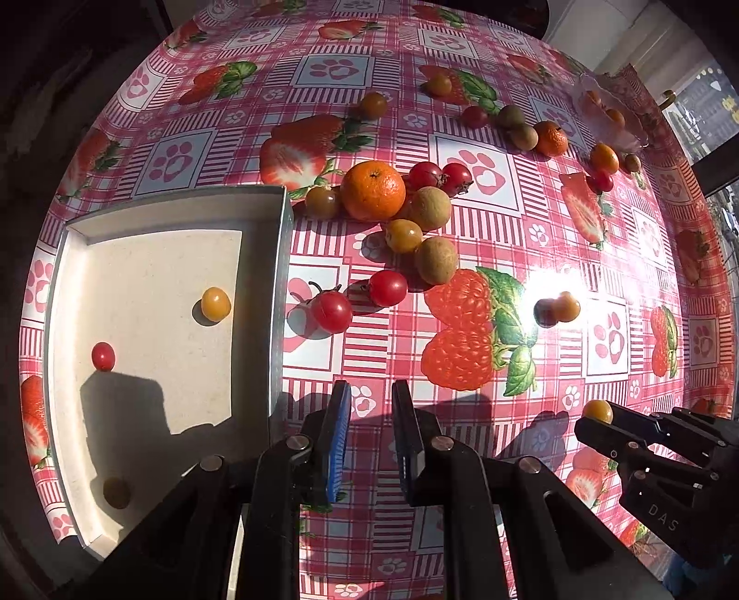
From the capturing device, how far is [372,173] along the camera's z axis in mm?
149

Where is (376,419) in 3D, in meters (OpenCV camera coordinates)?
(0.003, 0.062, 0.159)

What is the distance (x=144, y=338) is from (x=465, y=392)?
8.51 inches

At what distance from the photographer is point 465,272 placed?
0.586 ft

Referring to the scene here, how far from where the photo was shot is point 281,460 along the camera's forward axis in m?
0.066

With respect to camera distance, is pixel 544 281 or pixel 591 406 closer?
pixel 591 406

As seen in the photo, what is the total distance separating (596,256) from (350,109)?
0.816 ft

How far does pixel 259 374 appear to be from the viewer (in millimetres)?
155

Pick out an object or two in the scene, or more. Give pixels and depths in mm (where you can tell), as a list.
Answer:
- white tray [277,286]: 142 mm
- red tomato [103,356]
- yellow tomato [216,303]: 144 mm
- clear dish [614,120]

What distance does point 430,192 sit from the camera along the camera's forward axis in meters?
0.159

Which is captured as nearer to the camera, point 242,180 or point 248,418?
point 248,418

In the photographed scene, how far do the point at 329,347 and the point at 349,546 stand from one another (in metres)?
0.136

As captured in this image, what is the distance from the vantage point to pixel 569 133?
21.9 centimetres

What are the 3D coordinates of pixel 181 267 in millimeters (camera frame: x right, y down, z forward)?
(-128, -31, 160)

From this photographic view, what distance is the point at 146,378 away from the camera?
0.145 metres

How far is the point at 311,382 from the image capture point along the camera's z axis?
6.30 inches

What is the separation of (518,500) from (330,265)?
0.510ft

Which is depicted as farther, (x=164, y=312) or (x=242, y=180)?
(x=242, y=180)
